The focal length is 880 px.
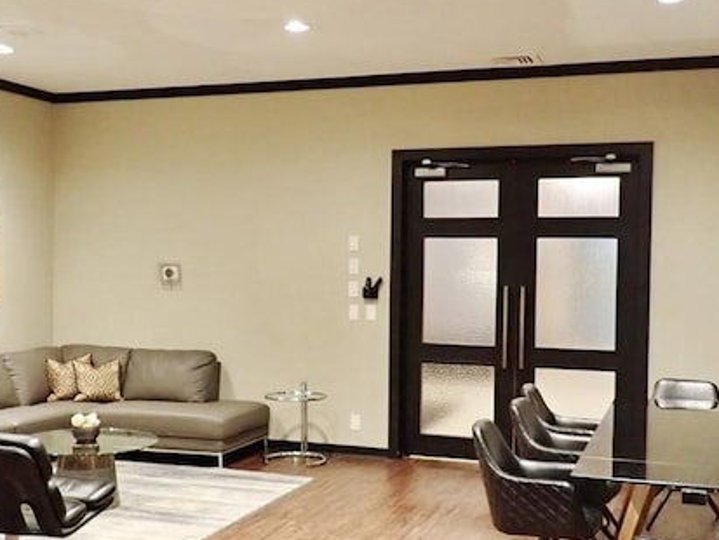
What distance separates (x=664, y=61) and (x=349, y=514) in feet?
12.0

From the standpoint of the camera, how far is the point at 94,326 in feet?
25.1

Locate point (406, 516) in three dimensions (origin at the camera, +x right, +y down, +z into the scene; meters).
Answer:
(0.28, 1.46, 5.22)

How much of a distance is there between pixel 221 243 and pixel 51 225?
5.46 feet

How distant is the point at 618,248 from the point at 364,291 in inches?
75.7

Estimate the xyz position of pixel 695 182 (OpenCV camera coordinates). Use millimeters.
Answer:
(2302, -602, 5915)

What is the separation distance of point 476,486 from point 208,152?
3439 millimetres

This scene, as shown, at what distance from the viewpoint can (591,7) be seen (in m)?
4.71

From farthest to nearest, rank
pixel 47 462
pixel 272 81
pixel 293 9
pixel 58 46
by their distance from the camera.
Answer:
pixel 272 81 > pixel 58 46 > pixel 293 9 > pixel 47 462

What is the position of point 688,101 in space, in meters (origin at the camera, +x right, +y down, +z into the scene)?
(2.26, -1.15, 5.91)

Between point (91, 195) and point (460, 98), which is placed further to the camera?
point (91, 195)

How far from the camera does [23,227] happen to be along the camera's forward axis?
740 centimetres

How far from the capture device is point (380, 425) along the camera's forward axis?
6.77 metres

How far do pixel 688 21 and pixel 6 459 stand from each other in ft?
13.8

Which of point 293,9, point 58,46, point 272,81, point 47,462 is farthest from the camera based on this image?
point 272,81

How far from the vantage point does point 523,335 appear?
640 cm

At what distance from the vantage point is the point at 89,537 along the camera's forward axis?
187 inches

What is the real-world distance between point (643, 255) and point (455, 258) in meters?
1.38

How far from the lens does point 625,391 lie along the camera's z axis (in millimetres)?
6141

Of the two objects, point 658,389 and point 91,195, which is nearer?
point 658,389

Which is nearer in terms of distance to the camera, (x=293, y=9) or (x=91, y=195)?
(x=293, y=9)

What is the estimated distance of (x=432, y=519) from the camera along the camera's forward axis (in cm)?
514

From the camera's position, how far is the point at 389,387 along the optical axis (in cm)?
674
